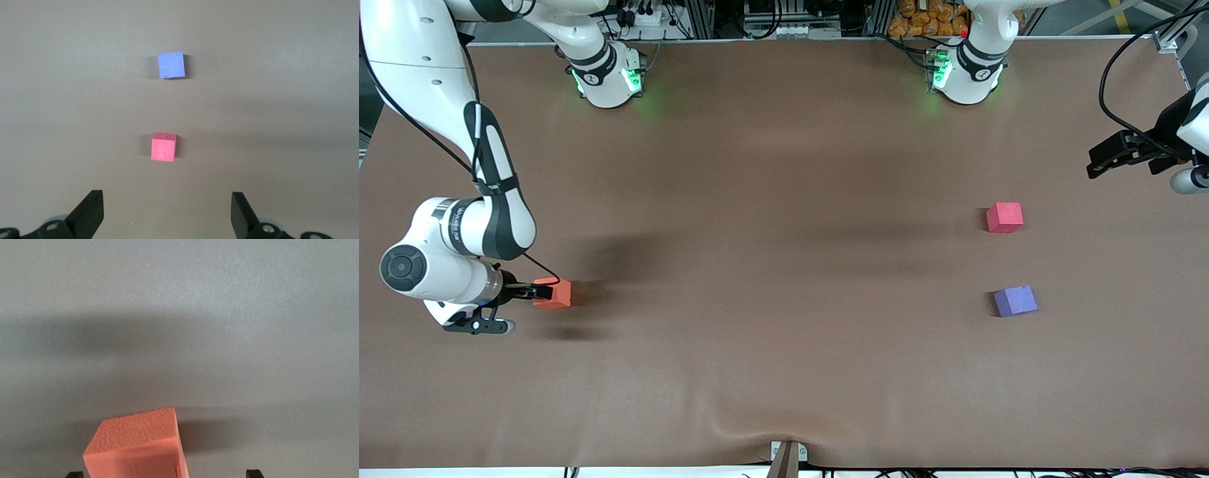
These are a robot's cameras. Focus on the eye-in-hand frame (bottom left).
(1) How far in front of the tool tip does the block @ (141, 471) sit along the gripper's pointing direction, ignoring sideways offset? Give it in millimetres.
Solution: 7 mm
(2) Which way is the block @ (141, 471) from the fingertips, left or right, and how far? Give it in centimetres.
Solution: Left 1.6 cm
